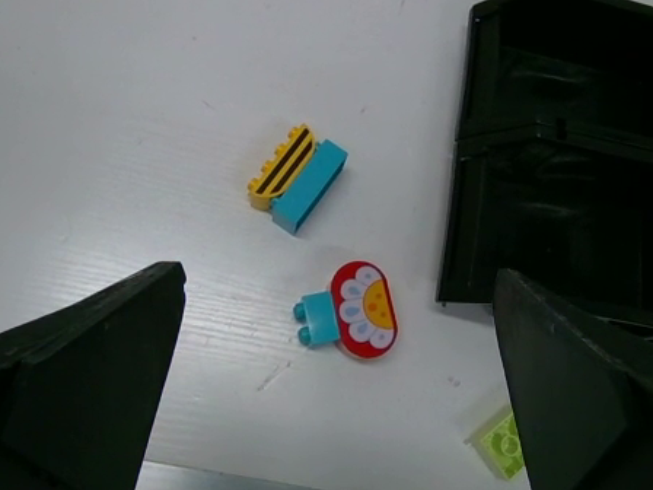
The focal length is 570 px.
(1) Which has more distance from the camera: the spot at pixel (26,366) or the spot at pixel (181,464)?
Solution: the spot at pixel (181,464)
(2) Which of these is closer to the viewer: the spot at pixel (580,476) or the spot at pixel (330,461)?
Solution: the spot at pixel (580,476)
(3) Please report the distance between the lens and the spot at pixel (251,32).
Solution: 44.4 cm
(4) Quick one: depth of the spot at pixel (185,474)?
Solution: 37.2 cm
